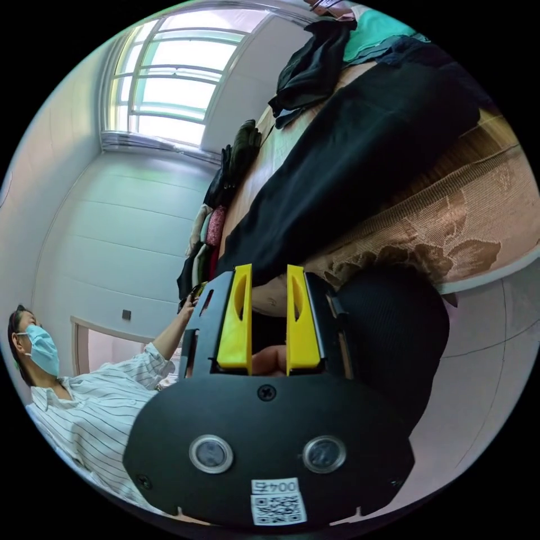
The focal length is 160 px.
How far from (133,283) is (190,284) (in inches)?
54.72

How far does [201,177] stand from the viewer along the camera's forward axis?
2.563 m

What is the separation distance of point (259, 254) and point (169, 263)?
223.2 centimetres

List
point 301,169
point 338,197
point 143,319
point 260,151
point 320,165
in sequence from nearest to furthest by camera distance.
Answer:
point 338,197, point 320,165, point 301,169, point 260,151, point 143,319

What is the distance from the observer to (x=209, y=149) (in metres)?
2.306

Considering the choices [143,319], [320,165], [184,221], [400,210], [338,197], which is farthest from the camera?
[184,221]

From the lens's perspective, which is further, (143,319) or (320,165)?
(143,319)

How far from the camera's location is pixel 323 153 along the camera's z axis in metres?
0.229

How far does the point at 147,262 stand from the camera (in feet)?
6.025

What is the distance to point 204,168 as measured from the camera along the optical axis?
262.8 cm

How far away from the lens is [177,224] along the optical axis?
86.50 inches

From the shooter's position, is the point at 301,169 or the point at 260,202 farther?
the point at 260,202

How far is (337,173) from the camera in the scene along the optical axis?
0.156m

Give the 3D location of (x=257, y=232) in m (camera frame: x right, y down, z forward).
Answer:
(-0.039, -0.116, 0.436)

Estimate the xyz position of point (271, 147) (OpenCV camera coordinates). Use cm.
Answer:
(0.5, -60.6, 62.0)

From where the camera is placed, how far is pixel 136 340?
1471mm

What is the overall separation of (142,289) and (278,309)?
219.4 cm

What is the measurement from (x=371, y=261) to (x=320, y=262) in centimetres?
8.3

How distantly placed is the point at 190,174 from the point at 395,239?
134.63 inches

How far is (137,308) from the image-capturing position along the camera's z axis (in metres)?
1.630

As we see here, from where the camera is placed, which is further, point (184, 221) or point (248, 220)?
point (184, 221)

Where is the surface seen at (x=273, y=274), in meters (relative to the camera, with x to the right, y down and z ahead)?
(0.005, 0.003, 0.330)

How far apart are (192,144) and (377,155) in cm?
361.4
